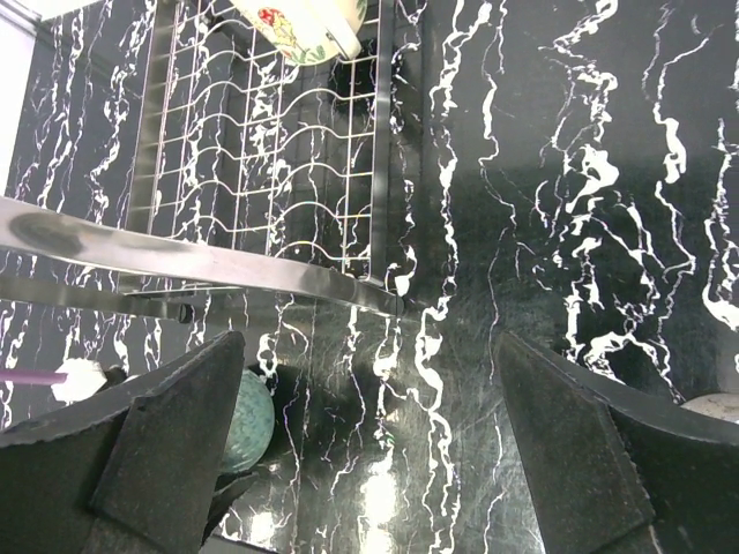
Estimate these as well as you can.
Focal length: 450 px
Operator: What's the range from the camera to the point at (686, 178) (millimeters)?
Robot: ~337 millimetres
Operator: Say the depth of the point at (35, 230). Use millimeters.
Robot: ~182 millimetres
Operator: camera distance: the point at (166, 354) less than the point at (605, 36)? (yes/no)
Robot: no
